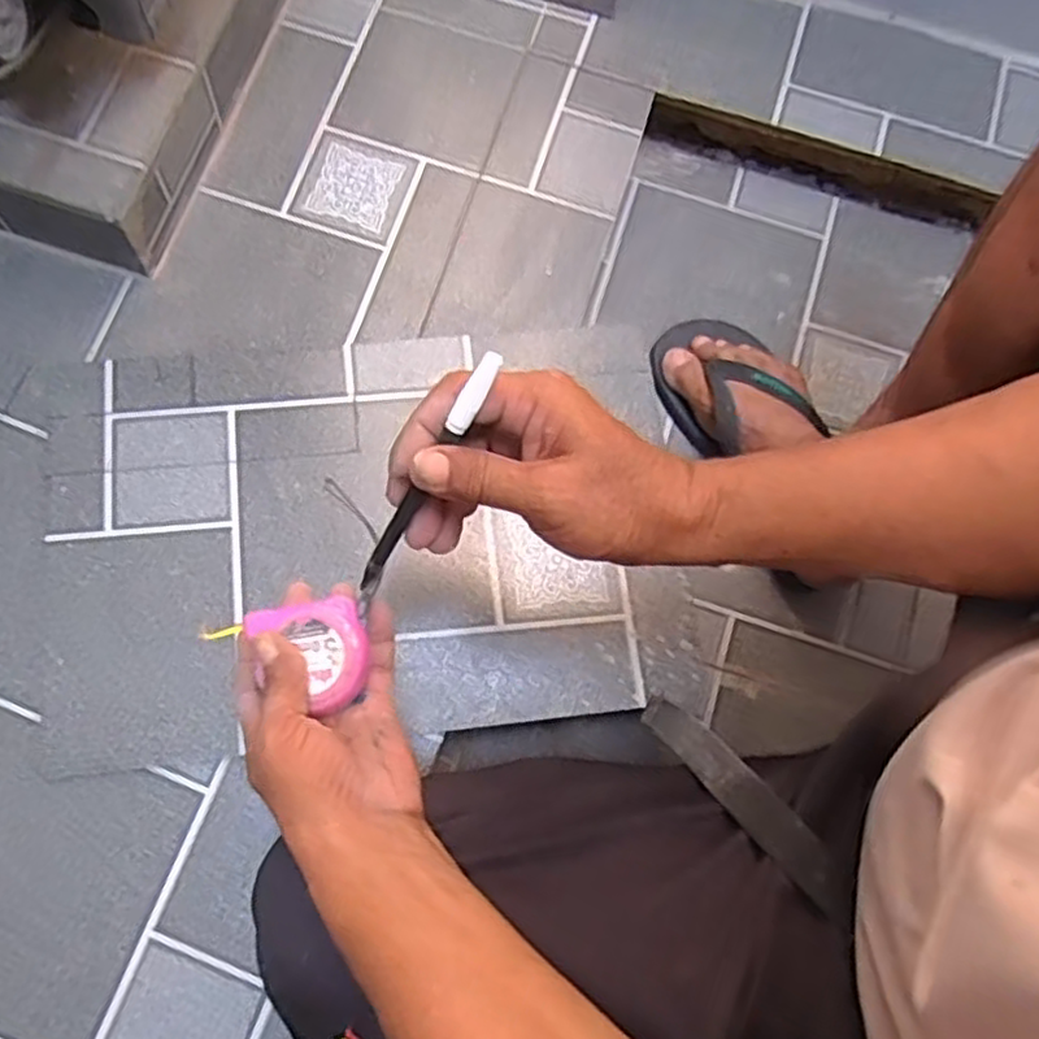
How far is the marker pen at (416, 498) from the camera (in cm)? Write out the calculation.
Edge pixels: (498, 353), (359, 603)
Physical size parallel to the image plane ≈ 14.0 cm
Size in pixels = sqrt((498 - 359)^2 + (603 - 353)^2) = 286 px
Focal length ≈ 820 px
Depth = focal length * physical size / size in pixels = 820 * 14.0 / 286 = 40.1 cm
